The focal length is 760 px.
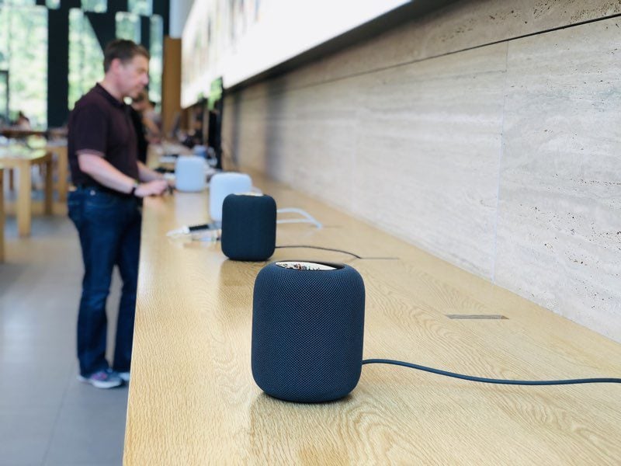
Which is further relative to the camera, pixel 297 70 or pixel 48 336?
pixel 297 70

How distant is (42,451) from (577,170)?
5.61ft

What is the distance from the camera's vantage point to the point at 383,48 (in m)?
2.46

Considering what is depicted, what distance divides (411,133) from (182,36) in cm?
1205

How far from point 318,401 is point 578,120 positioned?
755 millimetres

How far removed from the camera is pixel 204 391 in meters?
0.90

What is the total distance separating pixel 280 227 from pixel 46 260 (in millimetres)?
3167

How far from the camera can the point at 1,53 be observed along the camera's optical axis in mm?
17172

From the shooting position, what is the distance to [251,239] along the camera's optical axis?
5.62 feet

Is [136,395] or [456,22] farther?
[456,22]

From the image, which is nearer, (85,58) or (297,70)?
(297,70)

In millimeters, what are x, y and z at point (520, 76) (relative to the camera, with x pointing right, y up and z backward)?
(427, 318, -1539)

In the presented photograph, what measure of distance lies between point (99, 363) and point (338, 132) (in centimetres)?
130

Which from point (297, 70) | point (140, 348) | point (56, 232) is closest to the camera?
point (140, 348)

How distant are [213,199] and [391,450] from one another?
5.76 ft

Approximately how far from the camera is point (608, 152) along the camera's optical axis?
124 centimetres

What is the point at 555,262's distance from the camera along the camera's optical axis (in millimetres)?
1419

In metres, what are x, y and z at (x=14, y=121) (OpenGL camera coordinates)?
(-6.80, 2.56, -17.39)

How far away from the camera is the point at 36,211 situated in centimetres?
754

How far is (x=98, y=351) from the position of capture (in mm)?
2781

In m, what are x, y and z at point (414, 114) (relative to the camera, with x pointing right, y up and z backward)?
(0.30, 0.34, -2.18)

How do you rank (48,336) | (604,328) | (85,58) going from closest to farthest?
(604,328) < (48,336) < (85,58)

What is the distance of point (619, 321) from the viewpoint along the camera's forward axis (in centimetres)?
123
